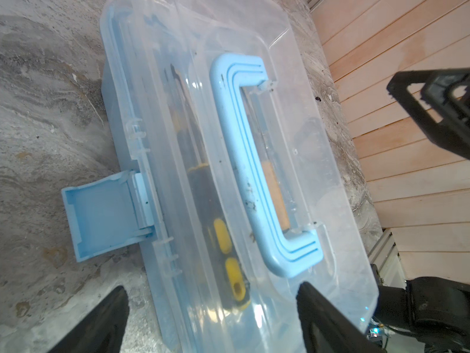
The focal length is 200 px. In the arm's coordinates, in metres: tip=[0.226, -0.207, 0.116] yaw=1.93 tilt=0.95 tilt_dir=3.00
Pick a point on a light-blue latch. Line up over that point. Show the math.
Light-blue latch: pixel (103, 214)
Spot straight below the gripper: (180, 288)
Offset right in the picture ≈ -0.044 m
Offset up in the picture ≈ 0.043 m
Picture right, in the arm's axes = (cos(yaw), sin(yaw)) = (cos(1.93), sin(1.93)) = (-0.352, 0.936)
Picture up, in the arm's axes = (-sin(yaw), cos(yaw)) = (-0.936, -0.352)
Move = offset right × picture right + offset up × picture up = -0.044 × (-0.352, 0.936) + 0.043 × (-0.936, -0.352) = (-0.025, -0.056) m
New position = tip + move = (0.226, -0.207) + (-0.025, -0.056) = (0.201, -0.263) m
Length of the move = √((-0.025)² + (-0.056)²) = 0.061 m
Lined up before moving (within 0.02 m)? 0.061 ≥ 0.02, so no
